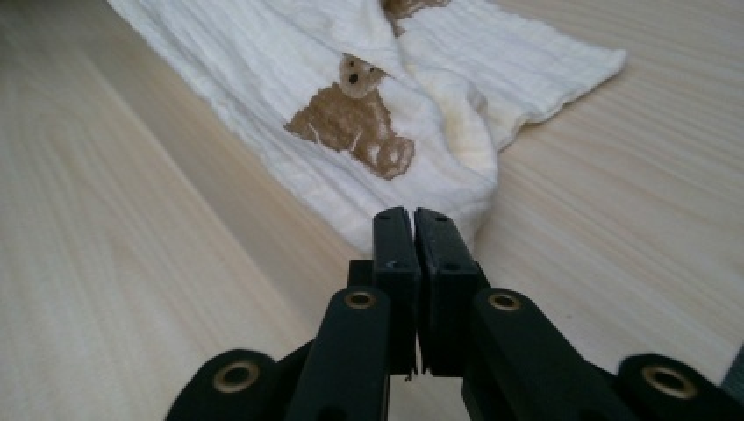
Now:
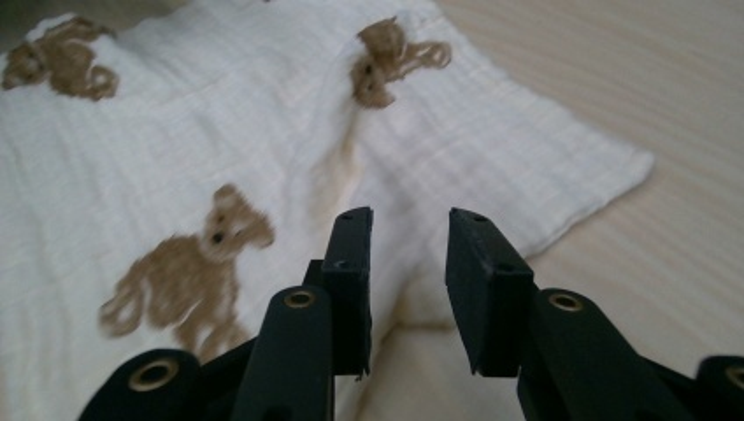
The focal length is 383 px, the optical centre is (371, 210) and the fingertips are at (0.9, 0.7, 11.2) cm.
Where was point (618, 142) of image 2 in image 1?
[597, 47]
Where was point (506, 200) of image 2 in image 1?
[506, 93]
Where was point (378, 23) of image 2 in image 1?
out of view
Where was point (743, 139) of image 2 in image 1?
[701, 37]
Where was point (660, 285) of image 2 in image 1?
[638, 142]
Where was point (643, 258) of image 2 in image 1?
[623, 125]
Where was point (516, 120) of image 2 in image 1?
[510, 38]
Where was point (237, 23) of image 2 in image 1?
out of view
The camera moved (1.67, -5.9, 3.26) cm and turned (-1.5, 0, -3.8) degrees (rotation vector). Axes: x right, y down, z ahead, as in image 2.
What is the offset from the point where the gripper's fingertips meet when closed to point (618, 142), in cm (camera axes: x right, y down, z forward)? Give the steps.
Match in image 1: (597, 47)
Lens distortion: small
Corrected for the turn = (597, 47) rotated by (1.5, 0, 3.8) degrees = (610, 51)
Shift in y = 51 - 142 = -91 px
Pixels from centre = 51 - 210 = -159 px
Depth = (focal length × move down - pixels from centre × move ahead) / shift = (383 × (-5.9) - (-159) × 3.26) / (-91) = (-2259.7 - (-518.34)) / (-91) = -1741.36 / (-91) = 19.1 cm
Right of the camera ≈ 12.5 cm
Down from the camera ≈ -3.4 cm
Offset = (right, down, depth) - fingertips = (12.5, -3.4, 19.1) - (0.9, 0.7, 11.2) = (11.6, -4.1, 7.9) cm
Between the fingers? no
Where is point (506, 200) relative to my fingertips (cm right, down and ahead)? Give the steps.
Match in image 1: (506, 93)
Lens distortion: small
Corrected for the turn = (506, 93) rotated by (1.5, 0, 3.8) degrees = (515, 91)
Shift in y = 91 - 200 = -109 px
Pixels from centre = 91 - 210 = -119 px
Depth = (focal length × move down - pixels from centre × move ahead) / shift = (383 × (-5.9) - (-119) × 3.26) / (-109) = (-2259.7 - (-387.94)) / (-109) = -1871.76 / (-109) = 17.2 cm
Right of the camera = (x - centre x) × depth / focal length = (506 - 371) × 17.2 / 383 = 6.1 cm
Down from the camera = (y - centre y) × depth / focal length = (200 - 210) × 17.2 / 383 = -0.4 cm
Offset = (right, down, depth) - fingertips = (6.1, -0.4, 17.2) - (0.9, 0.7, 11.2) = (5.2, -1.1, 6.0) cm
Between the fingers? no
